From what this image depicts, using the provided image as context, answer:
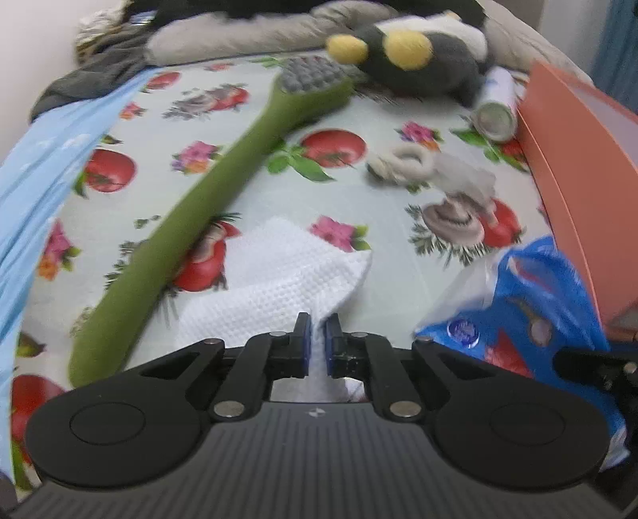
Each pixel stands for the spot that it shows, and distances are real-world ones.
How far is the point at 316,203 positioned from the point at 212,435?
0.700 ft

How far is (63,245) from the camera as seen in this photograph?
0.181 m

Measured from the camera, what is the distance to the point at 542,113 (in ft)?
0.828

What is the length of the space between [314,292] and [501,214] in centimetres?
20.2

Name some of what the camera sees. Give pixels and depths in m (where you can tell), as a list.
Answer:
- orange box (578, 168)
- white can (497, 108): 0.285 m
- rope ring (407, 162)
- folded white waffle cloth (271, 280): 0.181 m
- long green brush (199, 200): 0.220 m

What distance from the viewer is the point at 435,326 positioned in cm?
17.0

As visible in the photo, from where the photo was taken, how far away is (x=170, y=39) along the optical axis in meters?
0.452

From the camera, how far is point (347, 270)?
167 millimetres

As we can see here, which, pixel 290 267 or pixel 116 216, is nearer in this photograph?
pixel 290 267

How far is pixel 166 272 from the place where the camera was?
0.628 ft

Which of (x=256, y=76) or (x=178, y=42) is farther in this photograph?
(x=178, y=42)

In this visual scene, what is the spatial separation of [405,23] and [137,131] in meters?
0.385

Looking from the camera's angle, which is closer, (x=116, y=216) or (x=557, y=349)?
(x=557, y=349)

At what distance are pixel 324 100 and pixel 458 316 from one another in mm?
270

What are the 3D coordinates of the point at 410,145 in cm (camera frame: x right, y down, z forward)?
(9.6, -11.0, 29.1)

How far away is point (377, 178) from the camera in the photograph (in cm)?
26.5

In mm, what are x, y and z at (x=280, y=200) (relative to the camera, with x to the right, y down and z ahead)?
(-32, -43, 250)

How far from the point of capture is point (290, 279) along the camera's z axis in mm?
171
